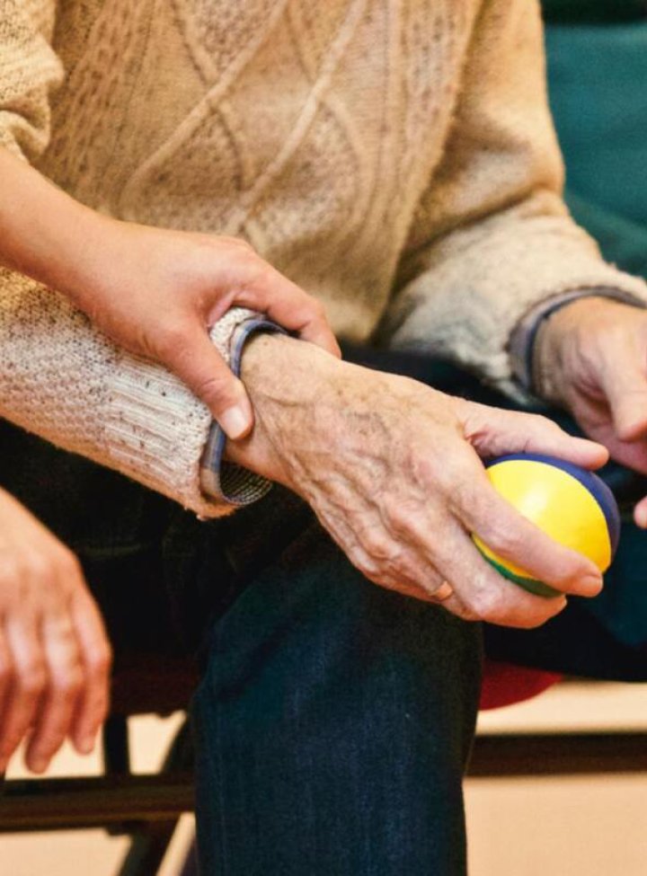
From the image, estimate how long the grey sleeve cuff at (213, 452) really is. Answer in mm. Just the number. 85
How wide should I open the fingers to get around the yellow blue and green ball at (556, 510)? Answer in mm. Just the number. 65
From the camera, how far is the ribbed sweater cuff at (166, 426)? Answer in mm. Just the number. 818
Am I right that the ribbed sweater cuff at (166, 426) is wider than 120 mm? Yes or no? No.
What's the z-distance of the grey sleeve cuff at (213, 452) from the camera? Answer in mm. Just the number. 810
